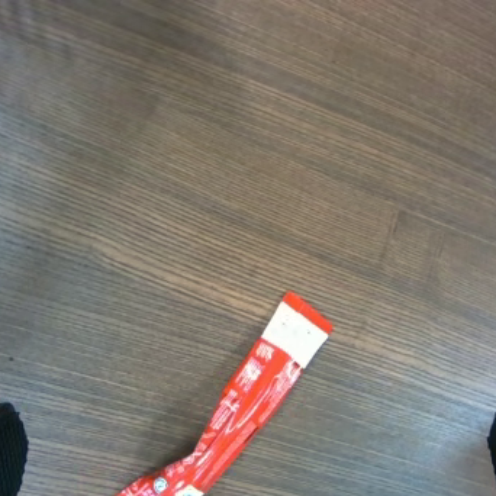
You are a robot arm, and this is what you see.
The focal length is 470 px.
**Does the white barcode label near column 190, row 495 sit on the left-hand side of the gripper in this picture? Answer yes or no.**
Yes

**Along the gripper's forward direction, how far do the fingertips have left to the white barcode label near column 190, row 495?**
The white barcode label near column 190, row 495: 9.3 centimetres.

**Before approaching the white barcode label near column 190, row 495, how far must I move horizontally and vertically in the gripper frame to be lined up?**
Move 3.5 centimetres left and 14.1 centimetres down.

